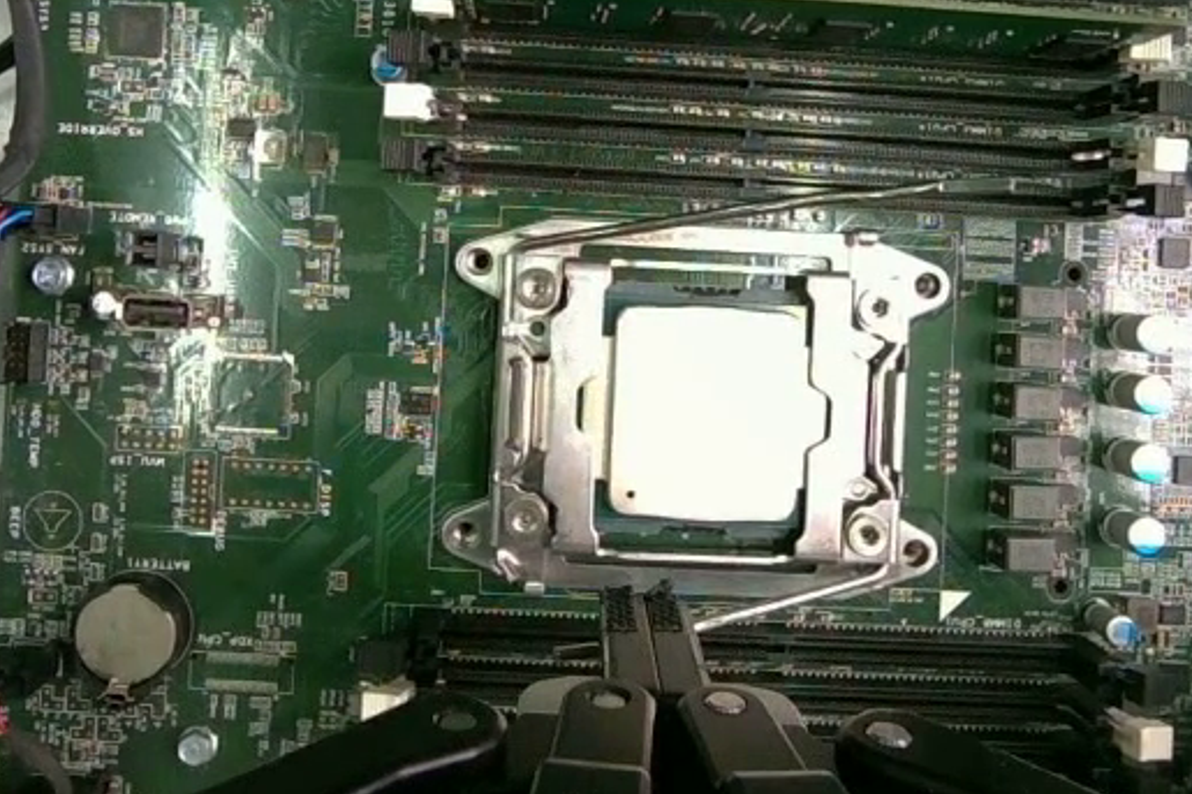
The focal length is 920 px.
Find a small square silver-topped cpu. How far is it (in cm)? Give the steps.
Location: (714, 403)
Opposite edges: (609, 411), (824, 417)
Size in pixels = √((824 - 609)² + (417 - 411)²) = 215 px
Actual size ≈ 4.4 cm
Depth = focal length · actual size / size in pixels = 920 · 4.4 / 215 = 18.8 cm
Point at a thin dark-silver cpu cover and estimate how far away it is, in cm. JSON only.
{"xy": [519, 473], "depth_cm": 18.6}
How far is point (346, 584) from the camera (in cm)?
19.0
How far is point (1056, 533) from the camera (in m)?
0.191
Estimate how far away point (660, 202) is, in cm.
19.1
